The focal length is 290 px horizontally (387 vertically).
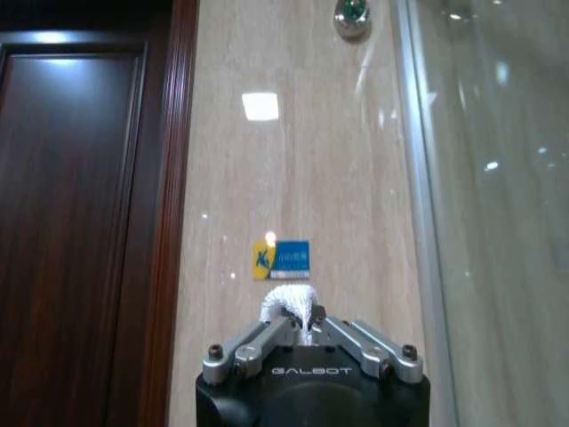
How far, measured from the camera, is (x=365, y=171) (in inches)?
25.22

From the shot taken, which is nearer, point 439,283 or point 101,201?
point 439,283

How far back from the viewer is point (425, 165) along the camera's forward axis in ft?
2.02

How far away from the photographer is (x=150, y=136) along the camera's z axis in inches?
29.42

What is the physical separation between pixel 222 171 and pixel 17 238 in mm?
549

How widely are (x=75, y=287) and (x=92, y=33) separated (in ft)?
1.78

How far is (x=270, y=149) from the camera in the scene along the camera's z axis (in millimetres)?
653

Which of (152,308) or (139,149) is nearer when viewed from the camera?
(152,308)

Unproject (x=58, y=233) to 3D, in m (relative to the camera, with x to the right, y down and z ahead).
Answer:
(-0.578, 0.030, 0.713)

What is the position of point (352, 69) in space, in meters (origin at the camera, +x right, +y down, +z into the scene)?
(0.154, -0.268, 0.696)

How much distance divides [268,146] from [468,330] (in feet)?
1.57

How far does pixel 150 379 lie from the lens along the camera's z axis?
54.6cm

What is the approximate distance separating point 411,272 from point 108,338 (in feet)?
2.25

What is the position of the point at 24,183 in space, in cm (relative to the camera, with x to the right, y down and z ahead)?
(-68.4, -6.6, 73.6)

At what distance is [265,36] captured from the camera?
2.339ft

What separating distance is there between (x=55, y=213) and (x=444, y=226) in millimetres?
913

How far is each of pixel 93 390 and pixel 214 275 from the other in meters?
0.36

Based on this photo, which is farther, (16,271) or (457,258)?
(16,271)

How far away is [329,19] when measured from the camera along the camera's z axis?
0.72m

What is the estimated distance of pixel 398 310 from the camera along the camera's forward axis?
1.881 feet

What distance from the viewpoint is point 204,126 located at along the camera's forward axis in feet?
2.18
